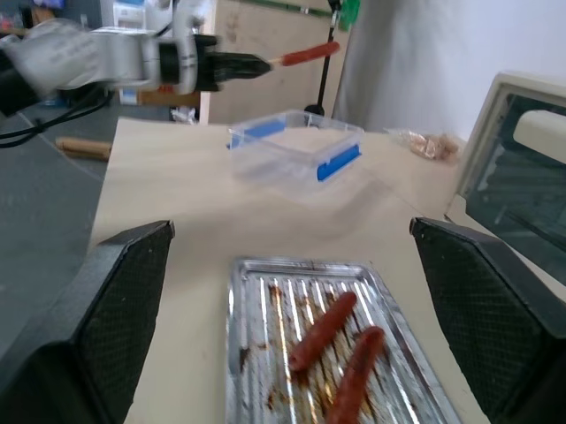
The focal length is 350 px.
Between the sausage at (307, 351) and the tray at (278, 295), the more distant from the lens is the tray.
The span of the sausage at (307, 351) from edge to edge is 2 cm.
